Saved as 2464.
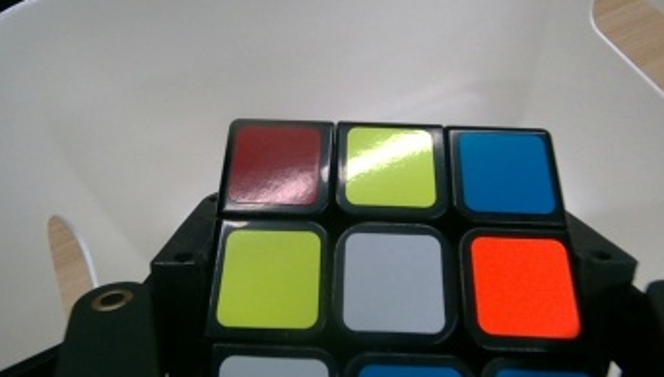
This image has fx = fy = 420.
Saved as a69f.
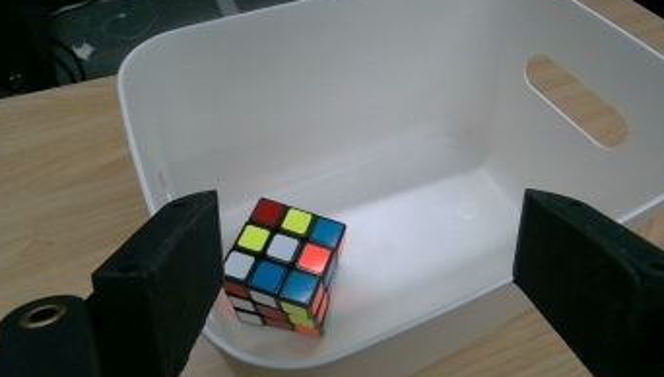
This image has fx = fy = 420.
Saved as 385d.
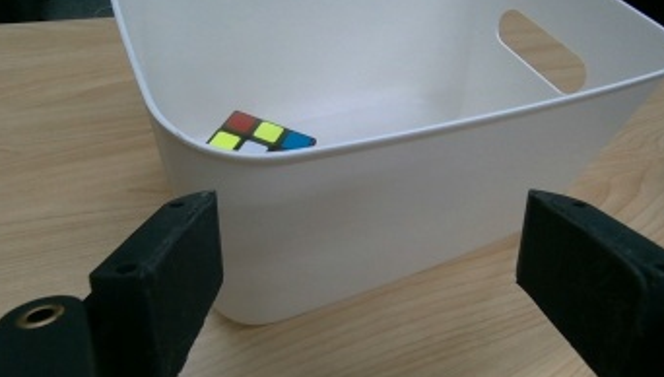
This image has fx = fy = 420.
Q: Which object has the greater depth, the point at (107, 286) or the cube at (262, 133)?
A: The cube at (262, 133)
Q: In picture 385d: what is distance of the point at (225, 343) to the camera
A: 23.3 centimetres
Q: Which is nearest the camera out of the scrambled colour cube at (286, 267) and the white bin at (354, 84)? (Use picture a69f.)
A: The scrambled colour cube
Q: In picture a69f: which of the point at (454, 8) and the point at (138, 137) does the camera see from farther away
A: The point at (454, 8)
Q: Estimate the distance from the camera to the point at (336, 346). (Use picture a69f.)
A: 26.6 centimetres
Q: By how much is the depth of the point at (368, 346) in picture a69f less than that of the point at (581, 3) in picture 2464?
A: 8.5 centimetres
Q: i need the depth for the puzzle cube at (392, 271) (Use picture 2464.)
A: 7.1 centimetres
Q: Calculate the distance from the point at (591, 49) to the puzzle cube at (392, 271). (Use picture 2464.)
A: 20.7 centimetres
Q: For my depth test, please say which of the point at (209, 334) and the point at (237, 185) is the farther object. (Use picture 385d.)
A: The point at (209, 334)
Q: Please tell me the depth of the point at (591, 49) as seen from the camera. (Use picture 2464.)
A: 21.5 centimetres
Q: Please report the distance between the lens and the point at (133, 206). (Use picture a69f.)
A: 32.5 centimetres
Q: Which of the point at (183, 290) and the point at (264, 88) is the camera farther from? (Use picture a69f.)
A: The point at (264, 88)
